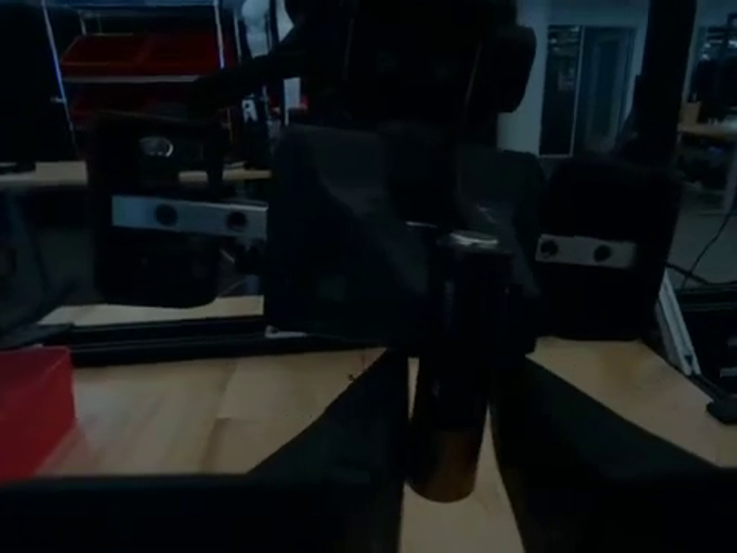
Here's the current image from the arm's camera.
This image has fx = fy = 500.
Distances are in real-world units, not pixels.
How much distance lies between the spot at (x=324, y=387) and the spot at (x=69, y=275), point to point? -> 3213 mm
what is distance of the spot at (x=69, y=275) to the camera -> 3181 mm
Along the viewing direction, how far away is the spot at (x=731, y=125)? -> 3540 mm
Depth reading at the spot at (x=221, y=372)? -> 550 mm
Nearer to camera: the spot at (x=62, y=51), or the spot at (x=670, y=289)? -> the spot at (x=670, y=289)
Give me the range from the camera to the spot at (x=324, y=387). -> 512 mm
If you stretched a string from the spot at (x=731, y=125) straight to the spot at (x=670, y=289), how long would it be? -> 4016 mm
